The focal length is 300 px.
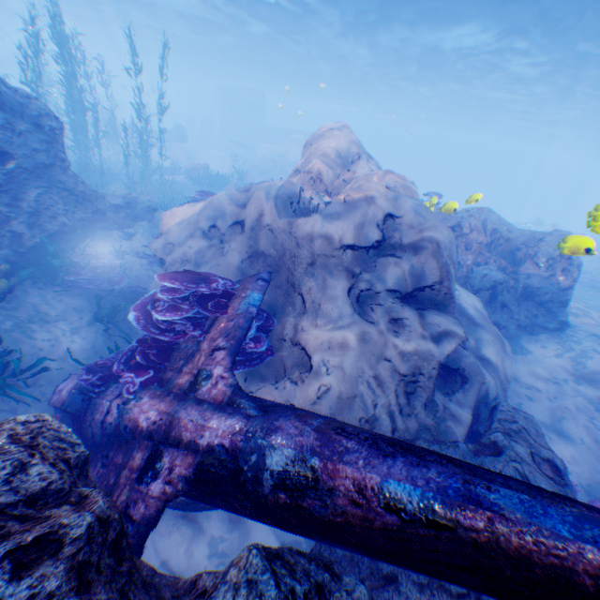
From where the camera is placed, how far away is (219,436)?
2.85 m

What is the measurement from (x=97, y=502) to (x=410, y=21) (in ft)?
86.9

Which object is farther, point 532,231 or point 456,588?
point 532,231

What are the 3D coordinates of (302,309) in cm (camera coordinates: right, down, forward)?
(4, 19, 565)

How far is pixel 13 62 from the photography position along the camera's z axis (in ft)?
133

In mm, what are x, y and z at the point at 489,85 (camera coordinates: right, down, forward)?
(17491, -19737, 27641)

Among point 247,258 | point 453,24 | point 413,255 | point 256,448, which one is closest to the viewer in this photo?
point 256,448

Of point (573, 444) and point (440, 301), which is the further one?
point (573, 444)

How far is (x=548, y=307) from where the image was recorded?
380 inches

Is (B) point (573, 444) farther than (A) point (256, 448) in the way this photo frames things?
Yes

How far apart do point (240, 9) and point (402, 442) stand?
30.8m

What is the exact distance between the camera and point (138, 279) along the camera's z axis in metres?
9.44

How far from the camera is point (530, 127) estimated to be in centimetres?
4141

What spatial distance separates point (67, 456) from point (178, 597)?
4.37ft

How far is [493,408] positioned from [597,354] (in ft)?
20.6

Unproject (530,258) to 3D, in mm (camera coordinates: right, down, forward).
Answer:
(7570, -1372, 9867)

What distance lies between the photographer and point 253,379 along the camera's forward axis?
527 centimetres

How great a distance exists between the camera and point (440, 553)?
1.77 m

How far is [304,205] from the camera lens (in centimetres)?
697

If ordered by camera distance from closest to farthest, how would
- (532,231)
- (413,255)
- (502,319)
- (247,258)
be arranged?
(413,255), (247,258), (502,319), (532,231)

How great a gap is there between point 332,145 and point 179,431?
9.53 m

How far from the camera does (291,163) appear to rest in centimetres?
3206

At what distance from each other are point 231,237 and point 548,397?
30.2 ft
